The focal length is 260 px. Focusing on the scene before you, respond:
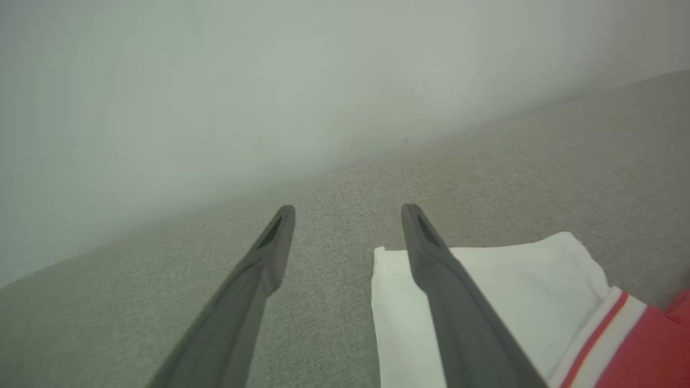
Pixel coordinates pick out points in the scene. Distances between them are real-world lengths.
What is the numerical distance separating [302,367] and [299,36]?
31.5 cm

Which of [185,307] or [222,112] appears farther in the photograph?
[222,112]

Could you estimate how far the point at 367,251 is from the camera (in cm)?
19.5

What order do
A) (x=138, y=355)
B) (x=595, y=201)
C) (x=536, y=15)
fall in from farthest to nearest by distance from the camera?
(x=536, y=15) → (x=595, y=201) → (x=138, y=355)

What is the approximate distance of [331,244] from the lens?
8.00 inches

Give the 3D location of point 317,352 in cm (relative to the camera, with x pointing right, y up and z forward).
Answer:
(-1.5, -8.4, 14.9)

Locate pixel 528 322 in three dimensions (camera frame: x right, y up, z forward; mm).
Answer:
(109, -69, 150)

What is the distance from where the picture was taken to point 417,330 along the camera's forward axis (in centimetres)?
15.2

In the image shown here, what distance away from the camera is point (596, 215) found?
201 mm

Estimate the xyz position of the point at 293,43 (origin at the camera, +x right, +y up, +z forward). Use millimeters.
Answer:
(-56, 182, 291)

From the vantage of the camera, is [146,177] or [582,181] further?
[146,177]

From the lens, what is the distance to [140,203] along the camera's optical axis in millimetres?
354

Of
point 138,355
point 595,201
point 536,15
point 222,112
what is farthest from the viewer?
point 536,15

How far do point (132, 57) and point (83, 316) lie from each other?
240mm

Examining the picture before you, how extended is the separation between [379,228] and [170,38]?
0.276m

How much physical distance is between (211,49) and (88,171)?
212mm

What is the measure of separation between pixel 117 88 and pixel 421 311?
354mm

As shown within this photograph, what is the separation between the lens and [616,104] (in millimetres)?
333

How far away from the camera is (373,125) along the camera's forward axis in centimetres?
39.8

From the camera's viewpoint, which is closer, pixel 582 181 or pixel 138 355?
pixel 138 355

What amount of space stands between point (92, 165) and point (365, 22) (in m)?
0.366

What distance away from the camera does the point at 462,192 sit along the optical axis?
232 mm

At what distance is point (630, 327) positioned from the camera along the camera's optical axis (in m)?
0.142
